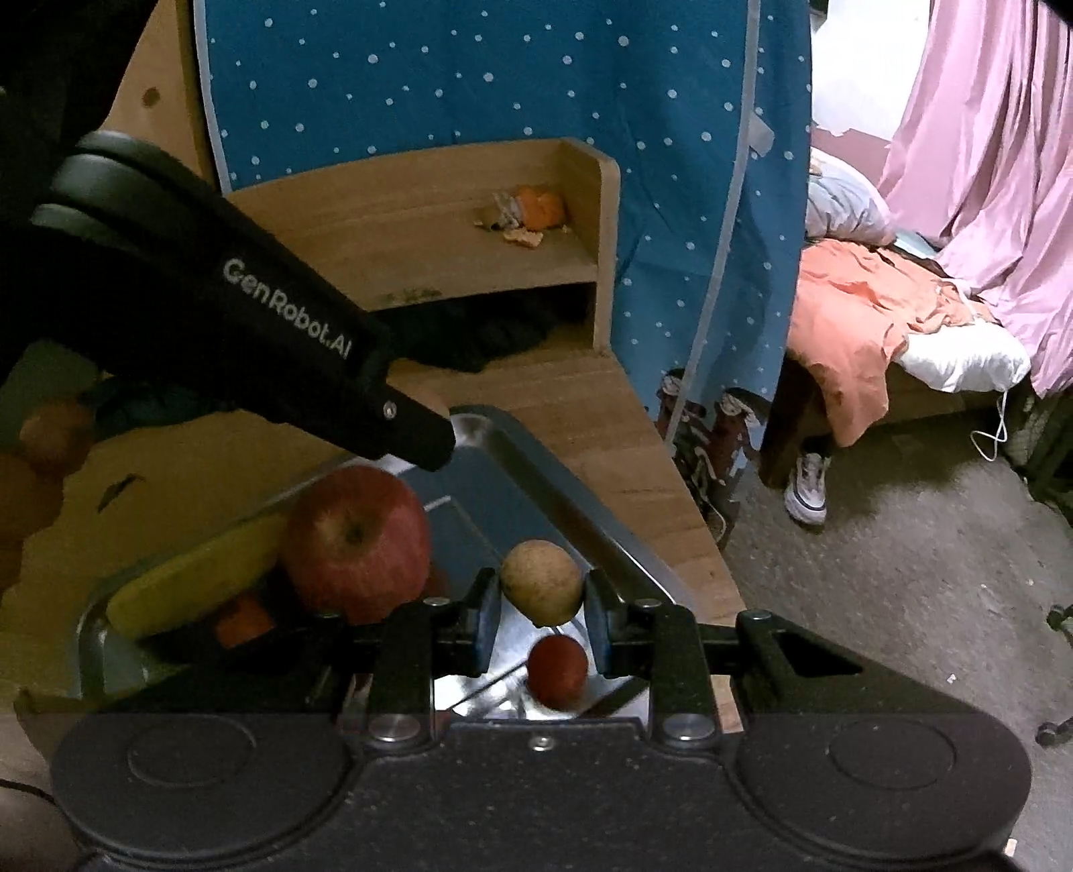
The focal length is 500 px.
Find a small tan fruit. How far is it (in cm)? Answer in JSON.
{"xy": [542, 582], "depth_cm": 13.7}
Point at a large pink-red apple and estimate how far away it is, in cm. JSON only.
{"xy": [355, 552], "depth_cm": 18.4}
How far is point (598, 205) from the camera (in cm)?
28.7
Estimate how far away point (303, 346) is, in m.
0.078
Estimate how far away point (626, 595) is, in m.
0.217
